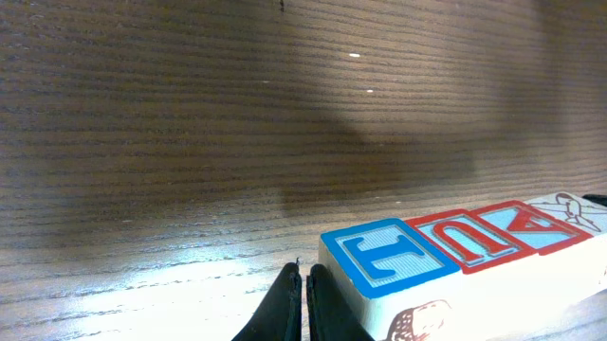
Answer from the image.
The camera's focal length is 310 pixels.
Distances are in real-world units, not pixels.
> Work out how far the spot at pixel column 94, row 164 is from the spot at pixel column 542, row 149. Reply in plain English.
Somewhere around 25.1 cm.
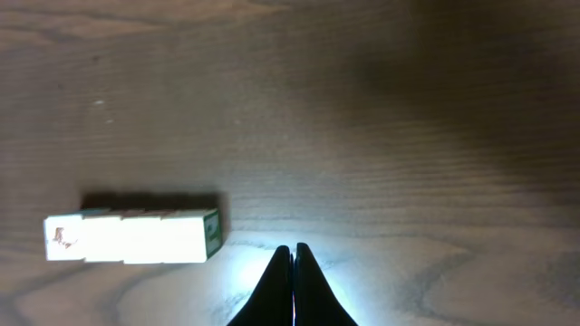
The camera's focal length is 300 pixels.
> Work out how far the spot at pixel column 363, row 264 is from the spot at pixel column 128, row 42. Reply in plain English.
Somewhere around 24.6 cm.
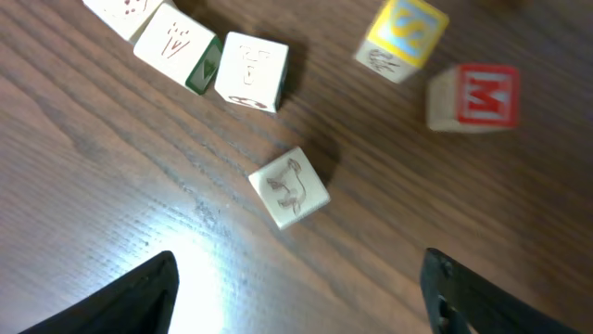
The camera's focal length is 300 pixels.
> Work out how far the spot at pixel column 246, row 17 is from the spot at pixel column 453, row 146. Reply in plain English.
Somewhere around 14.4 cm.
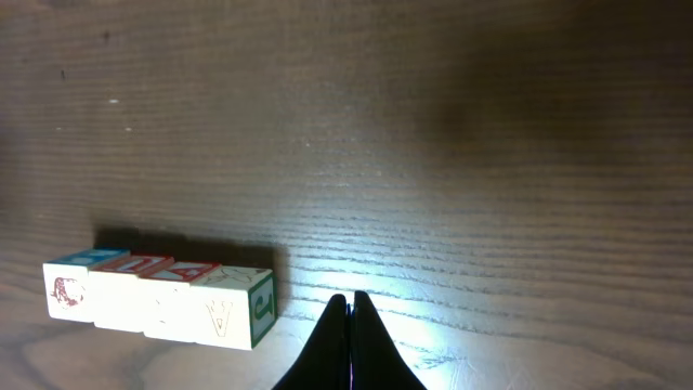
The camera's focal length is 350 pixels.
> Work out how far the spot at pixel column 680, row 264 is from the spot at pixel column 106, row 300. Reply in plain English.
Somewhere around 26.1 cm.
